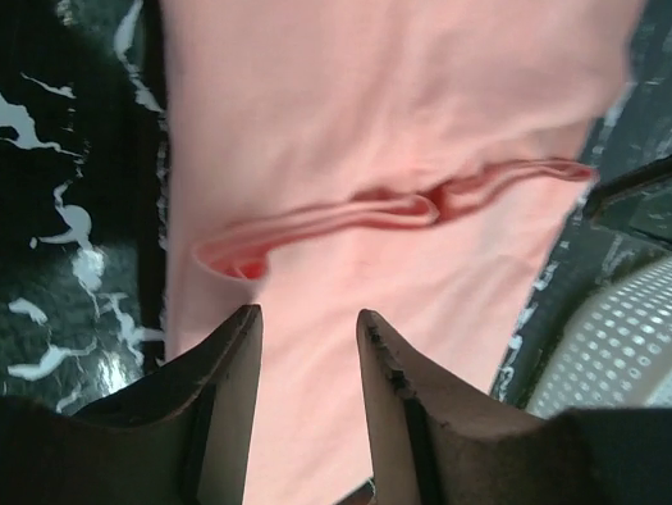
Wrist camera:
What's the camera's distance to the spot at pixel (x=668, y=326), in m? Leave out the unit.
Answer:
0.397
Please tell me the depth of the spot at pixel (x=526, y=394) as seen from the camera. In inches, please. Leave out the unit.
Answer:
18.7
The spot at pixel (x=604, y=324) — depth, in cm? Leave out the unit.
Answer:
42.0
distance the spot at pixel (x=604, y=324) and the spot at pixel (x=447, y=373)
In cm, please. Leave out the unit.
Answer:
38.4
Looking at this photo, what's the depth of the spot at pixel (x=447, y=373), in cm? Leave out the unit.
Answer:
9.5
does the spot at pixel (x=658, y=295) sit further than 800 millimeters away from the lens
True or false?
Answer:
false
